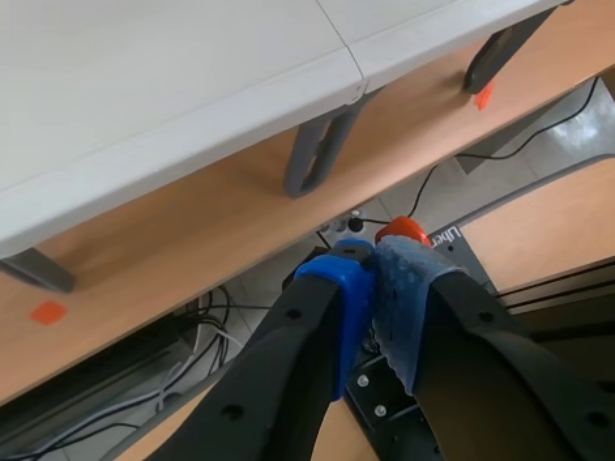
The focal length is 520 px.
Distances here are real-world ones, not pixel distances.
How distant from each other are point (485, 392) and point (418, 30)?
11.64 inches

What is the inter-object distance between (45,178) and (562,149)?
148.6 cm

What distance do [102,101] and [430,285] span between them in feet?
0.78

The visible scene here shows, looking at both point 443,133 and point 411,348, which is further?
point 443,133

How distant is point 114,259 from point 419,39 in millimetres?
326

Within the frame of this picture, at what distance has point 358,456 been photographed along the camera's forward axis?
1.489 ft

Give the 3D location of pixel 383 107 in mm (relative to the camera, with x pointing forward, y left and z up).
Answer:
(571, -84, 136)

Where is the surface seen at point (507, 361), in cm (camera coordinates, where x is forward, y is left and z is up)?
(7.6, -3.0, -2.0)

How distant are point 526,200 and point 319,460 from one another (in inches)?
13.80

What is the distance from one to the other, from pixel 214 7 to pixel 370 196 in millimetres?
278

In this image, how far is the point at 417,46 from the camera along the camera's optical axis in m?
0.33

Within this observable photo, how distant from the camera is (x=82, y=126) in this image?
0.28 meters

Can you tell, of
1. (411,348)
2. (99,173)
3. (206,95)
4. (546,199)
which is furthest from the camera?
(546,199)

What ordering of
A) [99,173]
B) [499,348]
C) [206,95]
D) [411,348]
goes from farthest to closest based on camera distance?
[206,95] → [99,173] → [411,348] → [499,348]

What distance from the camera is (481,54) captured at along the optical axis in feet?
1.83

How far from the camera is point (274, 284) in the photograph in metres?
1.14

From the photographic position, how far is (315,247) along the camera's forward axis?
1.16 metres

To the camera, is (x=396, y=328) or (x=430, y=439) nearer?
(x=396, y=328)

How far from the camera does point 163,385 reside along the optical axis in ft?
3.71

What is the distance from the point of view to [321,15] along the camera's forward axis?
1.049 feet

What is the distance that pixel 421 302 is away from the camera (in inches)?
4.23

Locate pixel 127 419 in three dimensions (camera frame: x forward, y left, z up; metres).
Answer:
(1.114, 0.390, -0.412)
